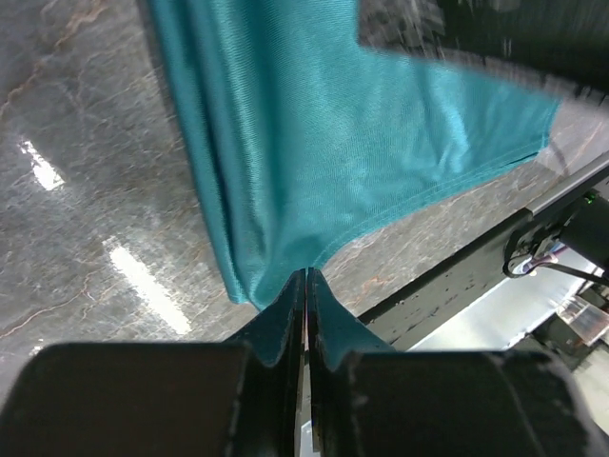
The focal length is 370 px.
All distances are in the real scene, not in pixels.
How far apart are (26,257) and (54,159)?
3.8 centimetres

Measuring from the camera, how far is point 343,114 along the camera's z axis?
16.1 cm

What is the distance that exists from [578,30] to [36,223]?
0.154m

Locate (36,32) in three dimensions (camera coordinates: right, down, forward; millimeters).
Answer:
(-68, -49, 92)

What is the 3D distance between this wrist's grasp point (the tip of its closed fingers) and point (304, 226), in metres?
0.045

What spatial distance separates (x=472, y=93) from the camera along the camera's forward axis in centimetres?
20.0

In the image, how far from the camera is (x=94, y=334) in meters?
0.162

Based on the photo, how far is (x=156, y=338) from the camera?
18.5 cm

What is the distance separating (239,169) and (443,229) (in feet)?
0.630

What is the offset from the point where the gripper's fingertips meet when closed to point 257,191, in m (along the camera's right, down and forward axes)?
(-0.020, -0.035, 0.008)

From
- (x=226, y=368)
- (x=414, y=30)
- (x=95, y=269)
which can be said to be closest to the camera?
(x=226, y=368)

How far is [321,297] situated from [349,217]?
10.0cm

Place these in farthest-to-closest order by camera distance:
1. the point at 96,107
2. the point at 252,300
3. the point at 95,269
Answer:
the point at 252,300, the point at 95,269, the point at 96,107

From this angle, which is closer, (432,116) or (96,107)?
(96,107)

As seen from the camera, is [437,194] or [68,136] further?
[437,194]

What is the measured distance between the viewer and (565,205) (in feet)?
1.274

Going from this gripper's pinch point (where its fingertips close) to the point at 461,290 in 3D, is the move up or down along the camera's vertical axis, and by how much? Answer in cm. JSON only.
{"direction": "down", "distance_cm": 4.5}

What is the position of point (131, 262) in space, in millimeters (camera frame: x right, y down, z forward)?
(-71, 13, 149)

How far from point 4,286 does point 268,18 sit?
0.127 metres

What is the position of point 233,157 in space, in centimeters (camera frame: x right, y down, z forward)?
(-2.9, -2.8, 14.2)

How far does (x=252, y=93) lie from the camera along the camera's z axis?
13.2 centimetres

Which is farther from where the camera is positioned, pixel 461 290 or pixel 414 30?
pixel 461 290

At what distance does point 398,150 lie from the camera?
0.196 meters

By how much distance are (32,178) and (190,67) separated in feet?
0.192

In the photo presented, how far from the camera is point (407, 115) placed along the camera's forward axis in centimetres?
18.4

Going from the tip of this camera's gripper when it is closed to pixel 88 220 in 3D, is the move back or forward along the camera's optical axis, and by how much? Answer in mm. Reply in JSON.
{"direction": "back", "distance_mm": 21}

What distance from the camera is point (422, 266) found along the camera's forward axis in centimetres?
30.7
